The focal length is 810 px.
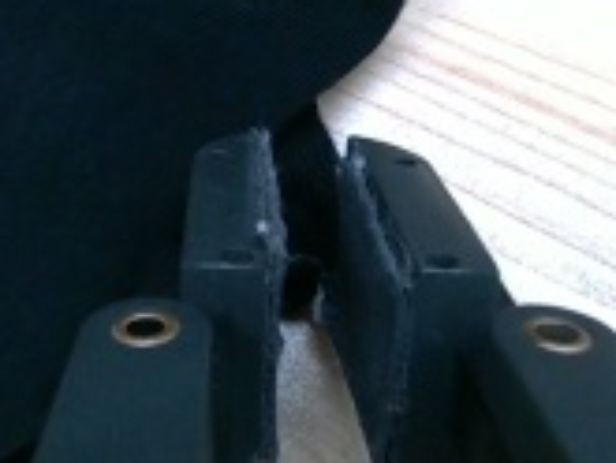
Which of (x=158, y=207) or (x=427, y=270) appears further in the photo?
(x=158, y=207)

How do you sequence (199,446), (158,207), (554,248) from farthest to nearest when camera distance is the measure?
1. (554,248)
2. (158,207)
3. (199,446)

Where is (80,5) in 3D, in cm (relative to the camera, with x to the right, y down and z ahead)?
(-3.1, -3.1, 10.7)

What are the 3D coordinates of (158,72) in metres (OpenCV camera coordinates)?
(-0.020, -0.021, 0.105)

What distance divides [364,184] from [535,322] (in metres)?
0.025

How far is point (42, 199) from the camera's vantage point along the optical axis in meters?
0.096

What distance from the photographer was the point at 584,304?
0.117m

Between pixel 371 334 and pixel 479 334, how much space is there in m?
0.012

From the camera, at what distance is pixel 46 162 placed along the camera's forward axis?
0.098 m

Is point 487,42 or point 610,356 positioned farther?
point 487,42

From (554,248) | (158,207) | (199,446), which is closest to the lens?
(199,446)

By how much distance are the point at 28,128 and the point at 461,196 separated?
6.2 centimetres

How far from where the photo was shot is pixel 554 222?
0.398 ft

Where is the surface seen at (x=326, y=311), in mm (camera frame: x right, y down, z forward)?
(2, 9, 97)

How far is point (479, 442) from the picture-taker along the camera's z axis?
0.074 m

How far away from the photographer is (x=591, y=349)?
71 millimetres

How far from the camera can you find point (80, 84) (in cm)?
10.3

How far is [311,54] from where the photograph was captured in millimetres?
109

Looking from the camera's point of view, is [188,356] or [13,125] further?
[13,125]

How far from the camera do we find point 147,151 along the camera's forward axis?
100 millimetres

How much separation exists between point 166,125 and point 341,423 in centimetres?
4.4
